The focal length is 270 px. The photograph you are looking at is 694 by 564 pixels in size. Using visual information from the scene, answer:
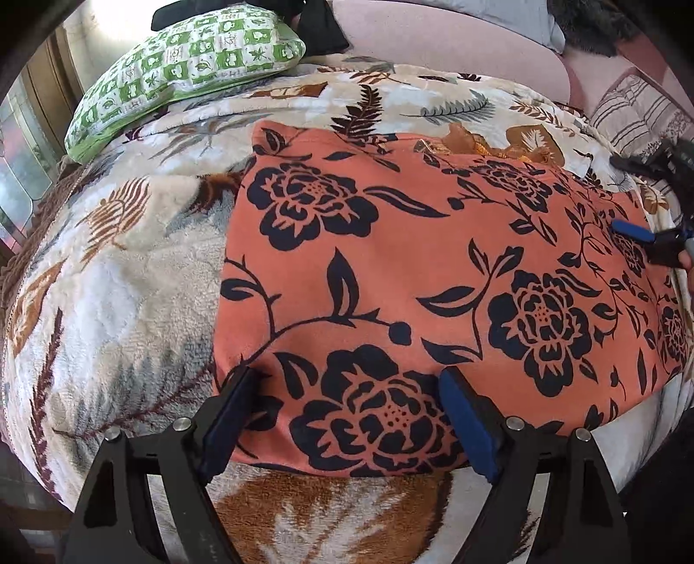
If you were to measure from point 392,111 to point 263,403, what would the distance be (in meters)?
0.366

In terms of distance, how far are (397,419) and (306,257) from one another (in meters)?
0.087

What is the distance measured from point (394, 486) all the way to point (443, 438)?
0.125 ft

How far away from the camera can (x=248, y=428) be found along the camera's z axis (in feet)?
0.333

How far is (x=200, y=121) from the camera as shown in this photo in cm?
29.4

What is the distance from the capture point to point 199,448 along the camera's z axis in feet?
0.200

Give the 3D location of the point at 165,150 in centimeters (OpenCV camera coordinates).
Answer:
(-25.1, -20.6, 26.3)

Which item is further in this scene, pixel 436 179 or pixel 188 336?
pixel 436 179

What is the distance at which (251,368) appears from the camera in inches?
4.12

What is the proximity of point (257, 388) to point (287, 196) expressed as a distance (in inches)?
4.24

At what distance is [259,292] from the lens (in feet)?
0.411

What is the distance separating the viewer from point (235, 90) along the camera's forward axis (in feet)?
1.133

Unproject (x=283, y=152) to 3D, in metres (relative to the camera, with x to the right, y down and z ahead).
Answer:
(-0.046, -0.108, 0.172)

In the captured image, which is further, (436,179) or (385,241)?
(436,179)

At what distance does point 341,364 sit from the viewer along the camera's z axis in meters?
0.112

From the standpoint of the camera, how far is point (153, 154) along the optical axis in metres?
0.266

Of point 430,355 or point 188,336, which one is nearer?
point 430,355

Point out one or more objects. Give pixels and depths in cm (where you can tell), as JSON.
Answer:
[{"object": "green checked pillow", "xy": [187, 64]}, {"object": "striped cushion", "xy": [637, 113]}, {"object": "leaf-patterned blanket", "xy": [121, 277], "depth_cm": 14.9}]
